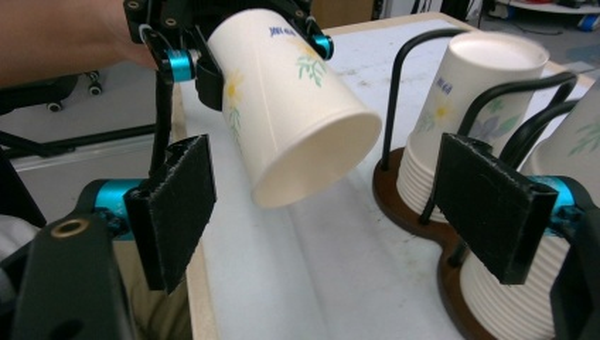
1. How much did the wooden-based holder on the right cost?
Can't tell from the photo.
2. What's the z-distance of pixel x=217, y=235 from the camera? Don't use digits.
ten inches
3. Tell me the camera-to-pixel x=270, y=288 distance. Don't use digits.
nine inches
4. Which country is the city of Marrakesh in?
Marrakesh is in Morocco.
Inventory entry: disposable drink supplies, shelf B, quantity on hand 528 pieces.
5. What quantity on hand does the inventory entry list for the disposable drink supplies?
The entry lists 528 pieces on hand.
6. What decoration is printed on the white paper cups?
They have a floral pattern with yellow flowers and green leaves.
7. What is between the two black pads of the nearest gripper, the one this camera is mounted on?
It doesn't appear to be holding anything.
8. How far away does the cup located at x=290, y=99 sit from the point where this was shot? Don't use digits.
five inches
